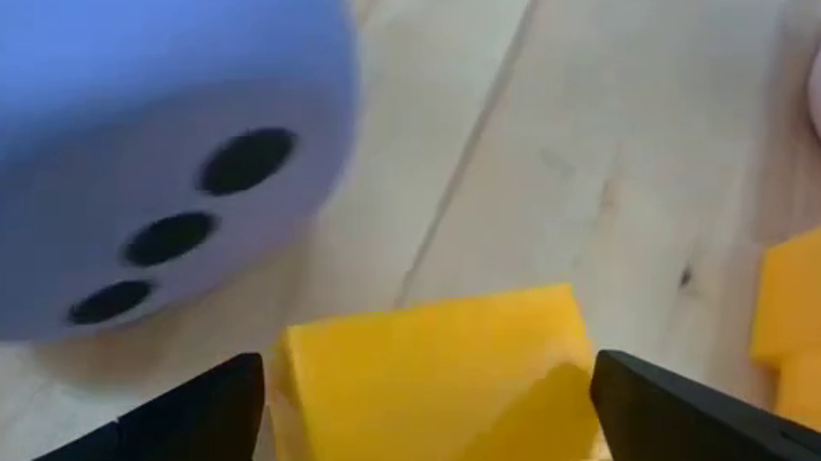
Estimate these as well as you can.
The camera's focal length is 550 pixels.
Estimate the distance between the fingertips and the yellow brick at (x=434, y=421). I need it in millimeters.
roughly 13 mm
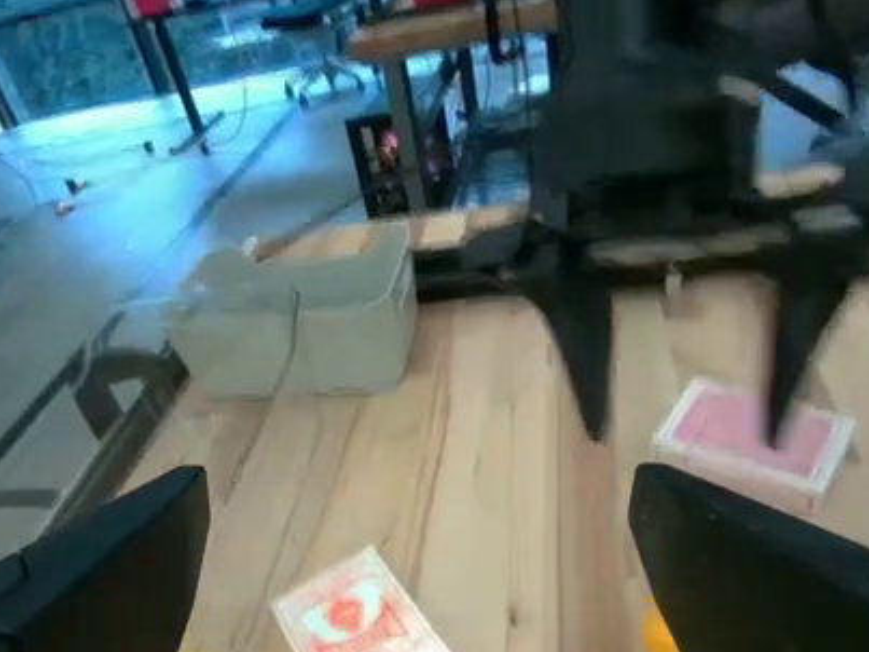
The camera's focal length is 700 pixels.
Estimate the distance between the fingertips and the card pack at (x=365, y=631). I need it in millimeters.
roughly 268 mm
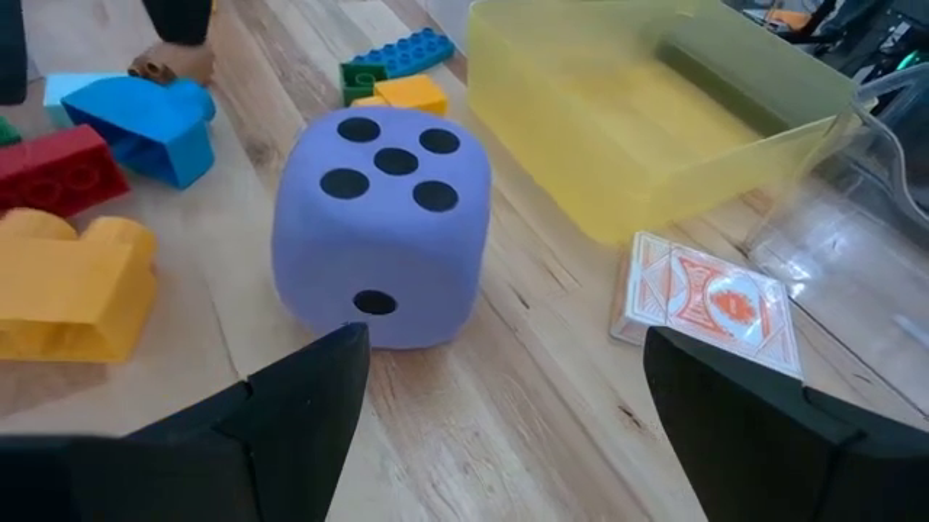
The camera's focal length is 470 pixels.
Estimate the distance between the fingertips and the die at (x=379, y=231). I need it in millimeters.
roughly 71 mm
